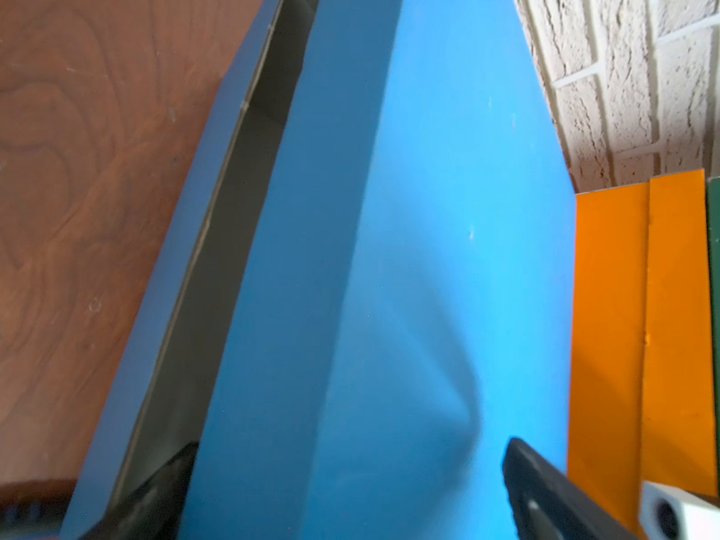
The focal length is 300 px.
Q: Check: pixel <192, 58> nearer than 13 cm to camera?
A: No.
Q: Check: pixel <172, 68> nearer than 37 cm to camera?
A: Yes.
Q: Check: pixel <489, 442> nearer than 5 cm to camera?
A: No.
Q: Check: pixel <456, 429> nearer than 8 cm to camera?
A: No.
